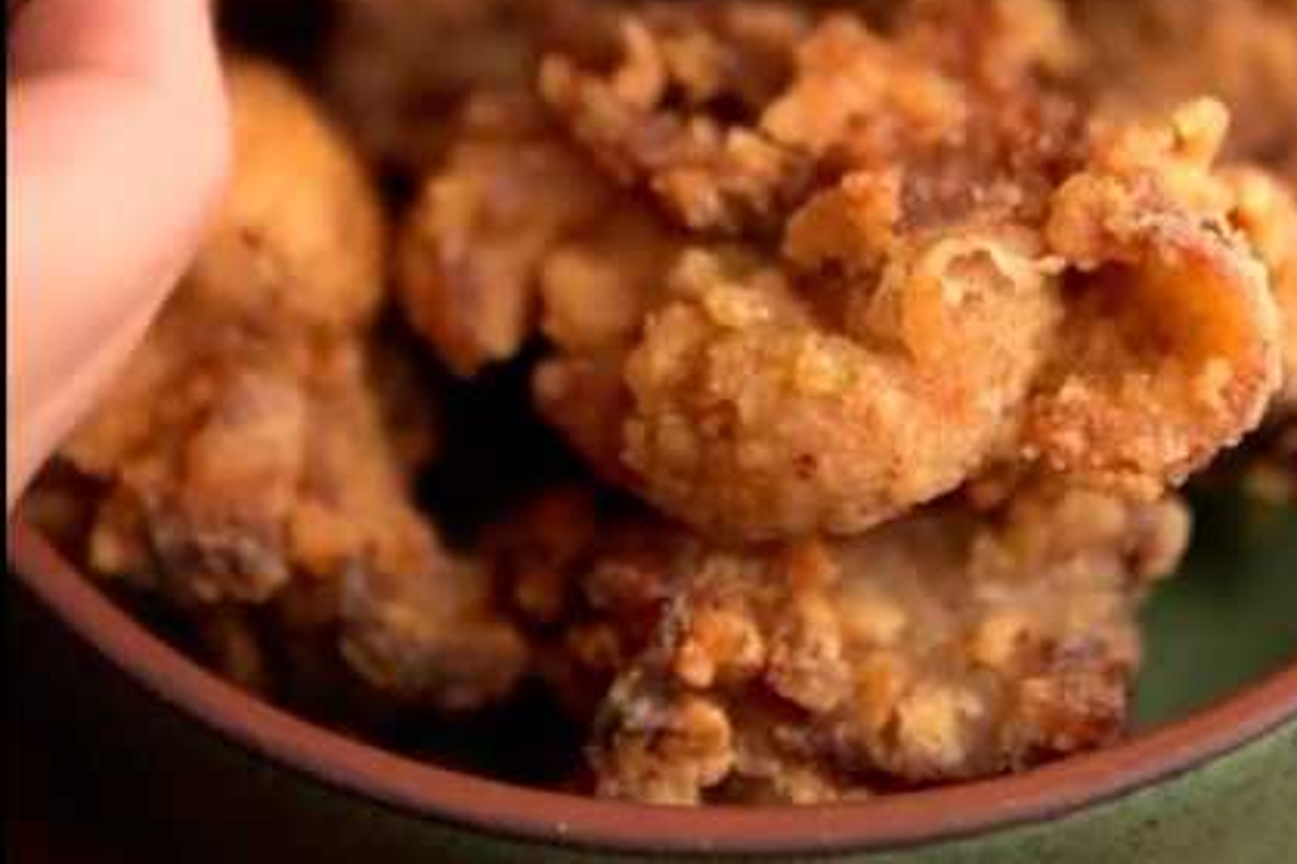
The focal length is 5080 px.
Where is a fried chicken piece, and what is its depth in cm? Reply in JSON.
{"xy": [858, 255], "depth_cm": 40.4}
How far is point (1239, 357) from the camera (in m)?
0.39
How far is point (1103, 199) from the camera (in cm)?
39.5
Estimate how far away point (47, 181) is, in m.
0.36
